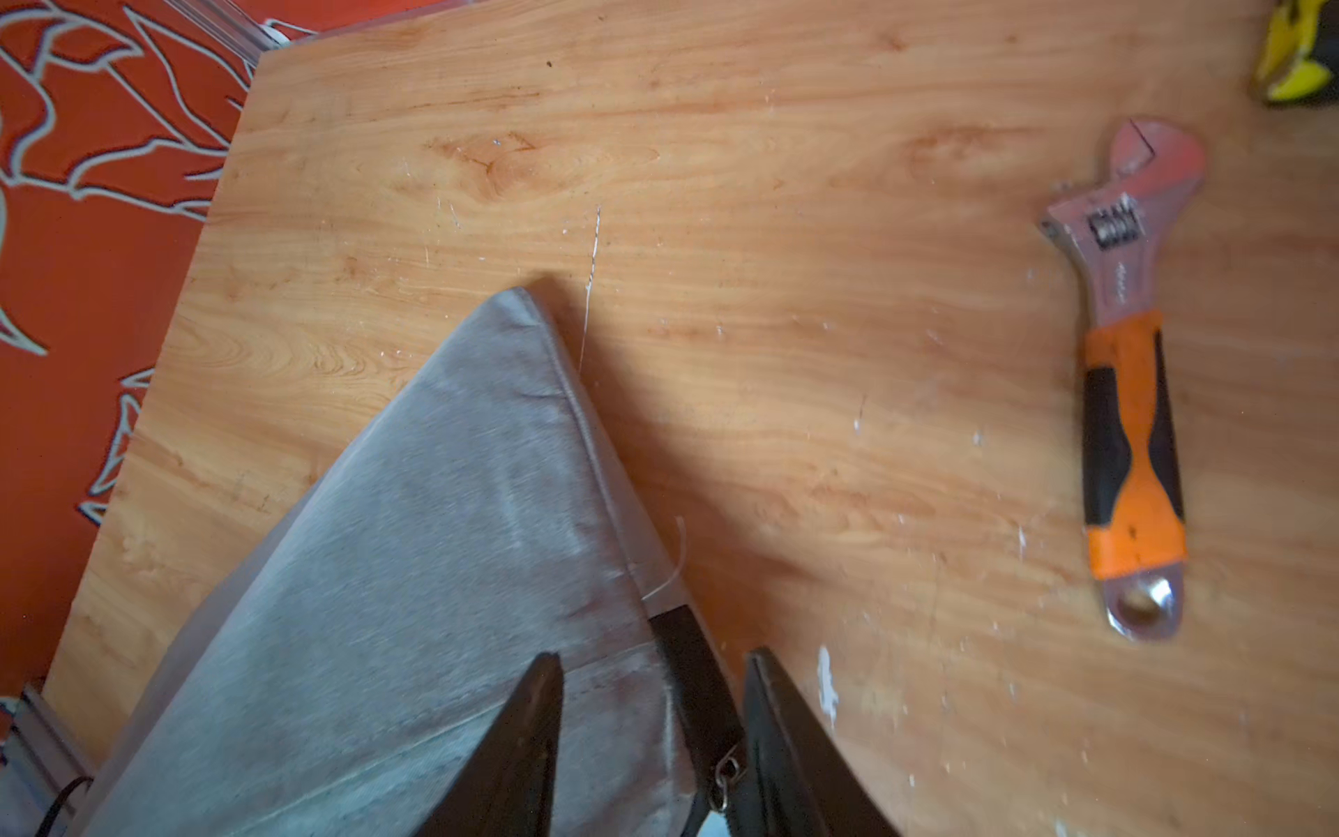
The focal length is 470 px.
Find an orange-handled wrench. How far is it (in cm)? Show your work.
Position in the image: (1128, 378)
Endpoints: (1103, 603), (1127, 119)
Size in pixels = √((1127 - 1103)² + (603 - 119)²) = 485 px
Actual size ≈ 19.8 cm
Depth = focal length × actual size / size in pixels = 470 × 19.8 / 485 = 19.2 cm
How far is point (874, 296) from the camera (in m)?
0.24
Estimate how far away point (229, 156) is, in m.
0.57
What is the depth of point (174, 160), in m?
0.55
